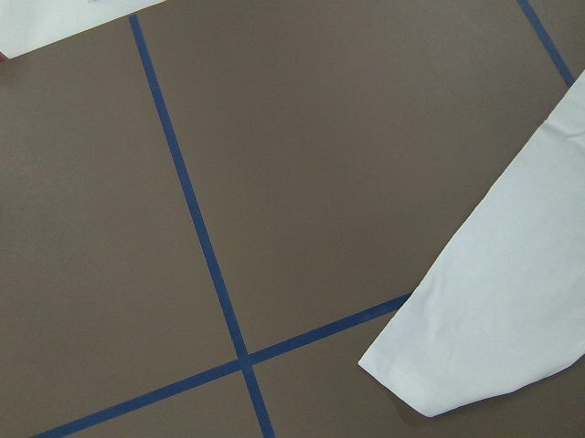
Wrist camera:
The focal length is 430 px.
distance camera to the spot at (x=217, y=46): 46.6 cm
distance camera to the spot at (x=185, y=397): 38.8 cm
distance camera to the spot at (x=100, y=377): 39.6 cm
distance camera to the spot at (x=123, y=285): 41.4 cm
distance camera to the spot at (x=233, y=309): 40.2 cm
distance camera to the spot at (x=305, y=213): 41.9 cm
